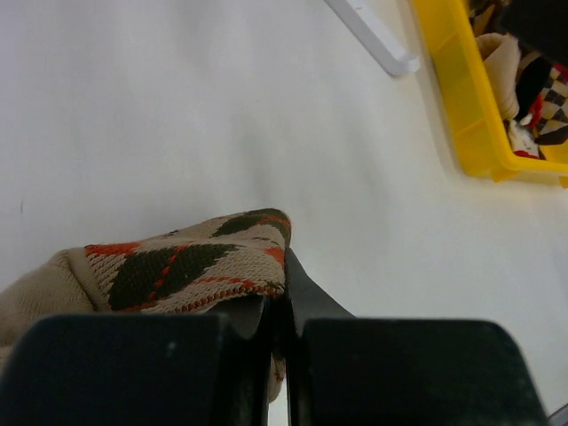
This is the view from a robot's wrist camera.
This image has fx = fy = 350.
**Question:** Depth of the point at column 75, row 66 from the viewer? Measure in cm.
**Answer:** 26.1

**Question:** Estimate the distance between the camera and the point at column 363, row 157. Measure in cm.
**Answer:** 35.4

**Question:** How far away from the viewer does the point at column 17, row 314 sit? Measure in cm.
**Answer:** 10.1

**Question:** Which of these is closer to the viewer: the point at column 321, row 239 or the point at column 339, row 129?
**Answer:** point at column 321, row 239

